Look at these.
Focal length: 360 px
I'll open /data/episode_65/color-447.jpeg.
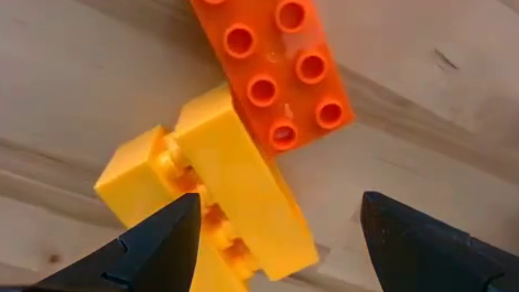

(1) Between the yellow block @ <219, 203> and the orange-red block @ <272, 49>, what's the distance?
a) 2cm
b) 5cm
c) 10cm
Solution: b)
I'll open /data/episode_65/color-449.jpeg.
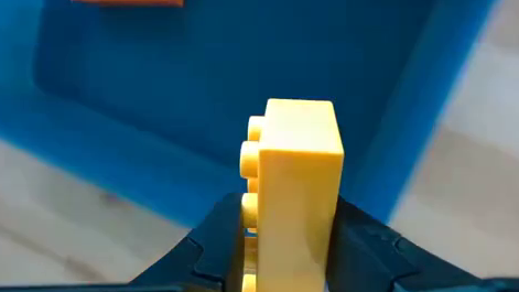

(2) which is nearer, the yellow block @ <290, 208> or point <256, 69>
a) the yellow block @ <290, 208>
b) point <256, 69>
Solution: a)
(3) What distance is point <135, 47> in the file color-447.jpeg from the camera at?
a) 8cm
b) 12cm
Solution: b)
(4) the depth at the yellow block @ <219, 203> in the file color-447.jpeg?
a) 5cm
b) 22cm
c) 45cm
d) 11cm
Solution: d)
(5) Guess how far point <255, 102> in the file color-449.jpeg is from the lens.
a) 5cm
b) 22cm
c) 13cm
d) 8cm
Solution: b)
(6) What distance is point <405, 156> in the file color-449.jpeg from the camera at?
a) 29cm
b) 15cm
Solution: b)
